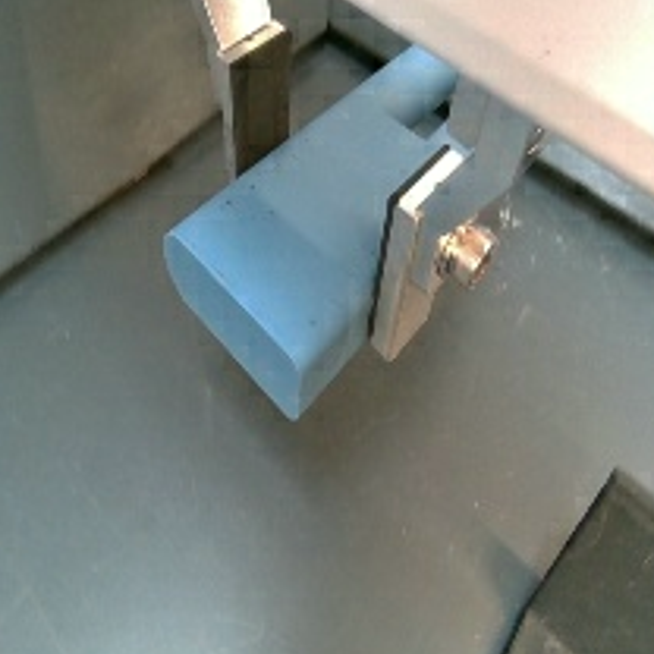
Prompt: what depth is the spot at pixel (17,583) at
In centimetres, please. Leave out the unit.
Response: 14.5

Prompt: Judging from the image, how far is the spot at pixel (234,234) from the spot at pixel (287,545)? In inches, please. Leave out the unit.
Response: 3.1

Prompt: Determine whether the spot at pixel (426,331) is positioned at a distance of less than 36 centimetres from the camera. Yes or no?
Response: Yes.

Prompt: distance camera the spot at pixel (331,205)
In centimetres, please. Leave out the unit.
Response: 14.6

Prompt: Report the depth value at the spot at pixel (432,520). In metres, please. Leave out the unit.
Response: 0.168

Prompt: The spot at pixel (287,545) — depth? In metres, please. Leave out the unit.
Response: 0.160

